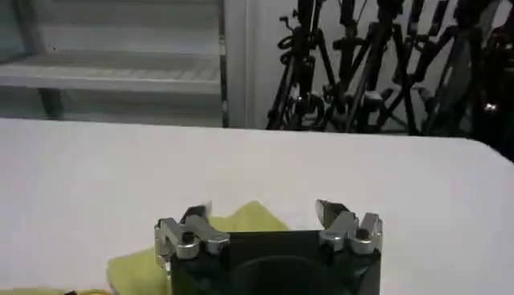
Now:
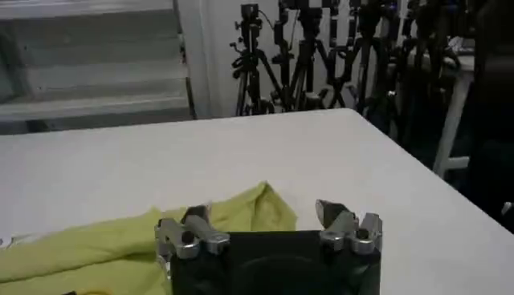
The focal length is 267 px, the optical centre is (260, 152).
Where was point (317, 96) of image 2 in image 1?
[379, 97]
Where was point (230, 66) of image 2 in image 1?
[275, 47]
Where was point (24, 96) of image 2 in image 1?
[37, 55]
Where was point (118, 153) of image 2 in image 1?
[101, 182]
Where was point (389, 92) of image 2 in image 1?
[488, 105]
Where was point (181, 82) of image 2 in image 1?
[215, 60]
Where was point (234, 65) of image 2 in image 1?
[280, 45]
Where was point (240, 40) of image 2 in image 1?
[294, 14]
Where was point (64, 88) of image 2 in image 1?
[81, 52]
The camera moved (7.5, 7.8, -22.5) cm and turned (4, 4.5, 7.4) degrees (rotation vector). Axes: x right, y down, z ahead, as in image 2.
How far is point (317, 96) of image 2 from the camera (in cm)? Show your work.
Match in image 1: (379, 97)
Lens distortion: small
With the camera's turn undone = (379, 97) rotated by (-4, -4.5, -7.4) degrees = (347, 105)
Disparity in x = 347 - 317 = 30 px
Pixels from centre = 347 - 260 = 87 px
Depth = (focal length * move right - pixels from centre * move ahead) / disparity = (267 * 7.5 - 87 * (-22.5)) / 30 = (2002.5 - (-1957.5)) / 30 = 3960 / 30 = 132.0 cm
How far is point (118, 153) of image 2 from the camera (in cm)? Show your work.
Match in image 1: (101, 182)
Lens distortion: small
With the camera's turn undone = (101, 182) rotated by (-4, -4.5, -7.4) degrees = (76, 226)
Disparity in y = 226 - 153 = 73 px
Pixels from centre = 226 - 152 = 74 px
Depth = (focal length * move down - pixels from centre * move ahead) / disparity = (267 * 7.8 - 74 * (-22.5)) / 73 = (2082.6 - (-1665)) / 73 = 3747.6 / 73 = 51.3 cm
